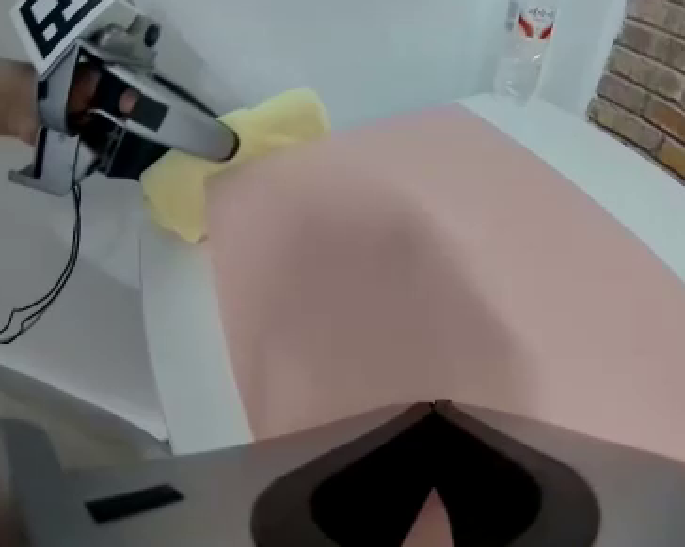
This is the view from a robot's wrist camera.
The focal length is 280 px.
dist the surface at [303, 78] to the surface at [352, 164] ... 256 mm
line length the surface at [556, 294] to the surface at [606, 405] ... 60 mm
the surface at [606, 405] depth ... 86 mm
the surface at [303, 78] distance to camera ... 352 mm
